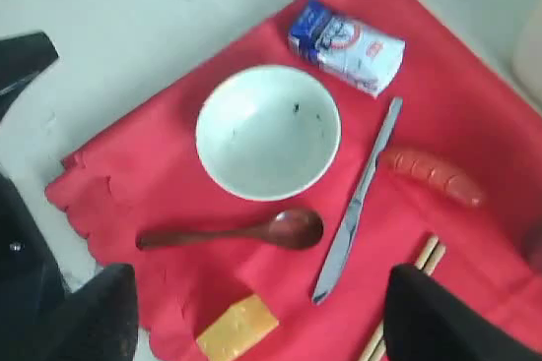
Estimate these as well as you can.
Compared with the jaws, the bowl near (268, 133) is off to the right.
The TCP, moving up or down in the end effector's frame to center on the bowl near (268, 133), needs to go 0.07 meters down.
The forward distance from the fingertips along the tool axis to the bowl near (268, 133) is 0.36 meters.
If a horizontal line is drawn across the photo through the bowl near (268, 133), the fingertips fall below it.
